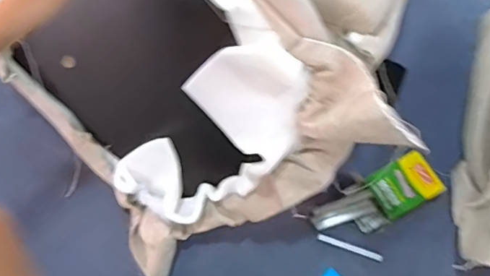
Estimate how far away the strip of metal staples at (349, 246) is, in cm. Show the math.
Edge pixels: (316, 236), (383, 259)
Physical span ≈ 11.6 cm
Apparent span = √((383 - 316)² + (259 - 236)²) = 71 px
Focal length ≈ 460 px
Depth = focal length × physical span / apparent span = 460 × 11.6 / 71 = 75.2 cm
